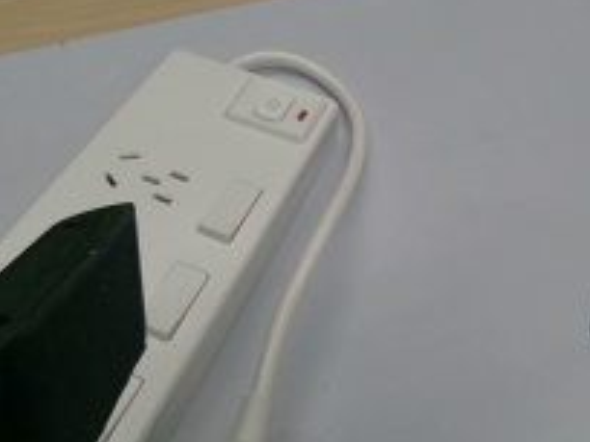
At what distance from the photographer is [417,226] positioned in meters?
0.273

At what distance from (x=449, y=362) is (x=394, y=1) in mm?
233

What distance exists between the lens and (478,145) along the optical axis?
0.303 meters

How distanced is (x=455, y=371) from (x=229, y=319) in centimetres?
8.7

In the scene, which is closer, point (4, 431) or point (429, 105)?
point (4, 431)

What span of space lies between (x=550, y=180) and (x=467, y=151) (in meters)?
0.042

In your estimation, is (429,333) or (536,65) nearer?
(429,333)

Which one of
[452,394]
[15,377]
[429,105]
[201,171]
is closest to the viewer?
[15,377]

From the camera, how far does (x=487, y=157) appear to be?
0.981 ft

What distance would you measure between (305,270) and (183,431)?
0.231 ft

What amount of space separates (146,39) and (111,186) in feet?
0.419

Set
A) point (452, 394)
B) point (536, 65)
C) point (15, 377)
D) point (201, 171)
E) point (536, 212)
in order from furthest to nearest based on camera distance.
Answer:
point (536, 65), point (536, 212), point (201, 171), point (452, 394), point (15, 377)

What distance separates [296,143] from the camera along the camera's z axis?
26.8 cm

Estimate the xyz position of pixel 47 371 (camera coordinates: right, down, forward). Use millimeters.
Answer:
(-29, 18, 75)

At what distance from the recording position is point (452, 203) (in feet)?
0.922

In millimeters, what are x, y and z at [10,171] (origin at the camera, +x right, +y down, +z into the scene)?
(-127, -22, 288)

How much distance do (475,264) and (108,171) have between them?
15.6 centimetres

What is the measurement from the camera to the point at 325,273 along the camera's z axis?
0.846ft

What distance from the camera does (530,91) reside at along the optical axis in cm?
32.9

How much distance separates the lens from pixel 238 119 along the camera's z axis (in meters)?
0.275

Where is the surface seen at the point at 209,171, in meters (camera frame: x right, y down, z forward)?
(-0.034, -0.020, 0.257)

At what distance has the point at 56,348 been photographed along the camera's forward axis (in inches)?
3.04
